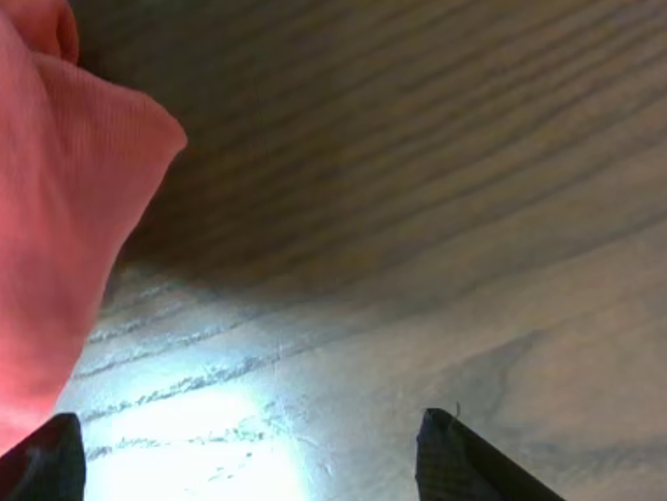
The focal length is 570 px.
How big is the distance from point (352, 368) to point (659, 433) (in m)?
0.083

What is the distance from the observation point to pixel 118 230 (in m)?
0.117

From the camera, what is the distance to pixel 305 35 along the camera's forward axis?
13.5 centimetres

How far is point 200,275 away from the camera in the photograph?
138 mm

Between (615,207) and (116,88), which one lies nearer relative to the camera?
(116,88)

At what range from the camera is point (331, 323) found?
0.476ft

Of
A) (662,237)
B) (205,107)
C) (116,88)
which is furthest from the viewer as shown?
(662,237)

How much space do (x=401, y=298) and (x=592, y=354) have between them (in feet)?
0.171

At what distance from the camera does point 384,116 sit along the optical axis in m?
0.141

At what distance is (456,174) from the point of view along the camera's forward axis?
14.5 centimetres

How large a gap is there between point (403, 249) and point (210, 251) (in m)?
0.048

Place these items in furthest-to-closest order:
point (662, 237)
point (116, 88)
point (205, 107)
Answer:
point (662, 237), point (205, 107), point (116, 88)

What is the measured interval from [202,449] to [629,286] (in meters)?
0.116

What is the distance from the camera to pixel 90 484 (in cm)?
14.0

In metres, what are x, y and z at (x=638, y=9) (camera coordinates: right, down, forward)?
(0.072, -0.058, 0.147)

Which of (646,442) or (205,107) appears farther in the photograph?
(646,442)

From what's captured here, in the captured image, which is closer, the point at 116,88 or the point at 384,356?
the point at 116,88

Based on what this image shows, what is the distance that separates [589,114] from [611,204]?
0.023 meters

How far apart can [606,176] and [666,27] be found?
3.7cm

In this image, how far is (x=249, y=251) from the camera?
0.457ft

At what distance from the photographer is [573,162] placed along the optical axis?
0.149 m

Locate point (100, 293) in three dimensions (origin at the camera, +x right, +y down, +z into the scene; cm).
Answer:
(-5.3, 1.0, 12.2)

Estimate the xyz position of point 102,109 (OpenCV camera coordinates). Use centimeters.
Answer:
(-4.7, -2.9, 11.0)
